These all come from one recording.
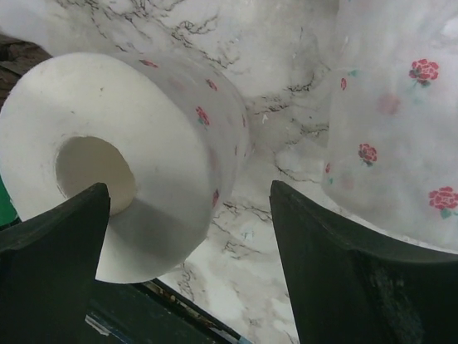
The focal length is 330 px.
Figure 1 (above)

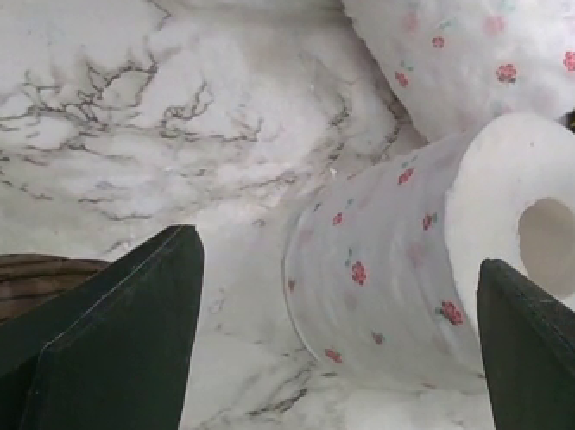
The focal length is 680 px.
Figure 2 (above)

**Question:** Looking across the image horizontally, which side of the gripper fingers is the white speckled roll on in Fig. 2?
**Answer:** right

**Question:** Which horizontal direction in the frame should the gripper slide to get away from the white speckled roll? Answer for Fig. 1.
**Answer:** right

